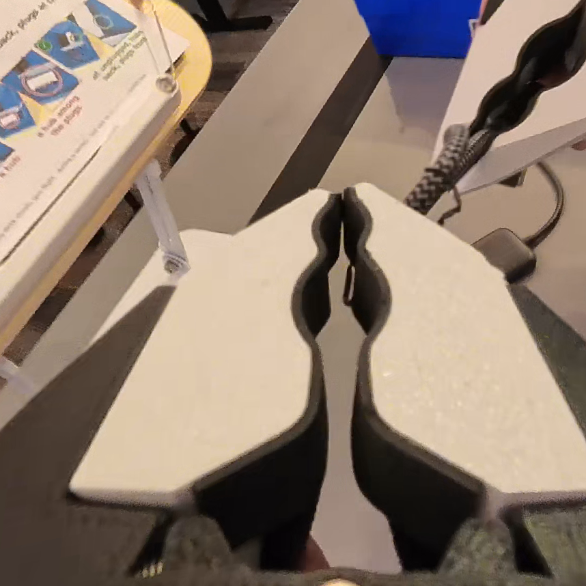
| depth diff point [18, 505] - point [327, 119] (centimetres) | -47.3 |
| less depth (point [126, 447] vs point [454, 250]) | point [126, 447] |
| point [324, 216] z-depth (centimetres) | 11.2 |
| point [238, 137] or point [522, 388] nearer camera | point [522, 388] |
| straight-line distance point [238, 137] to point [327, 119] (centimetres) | 10.1 |
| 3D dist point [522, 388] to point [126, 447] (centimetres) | 5.2 |
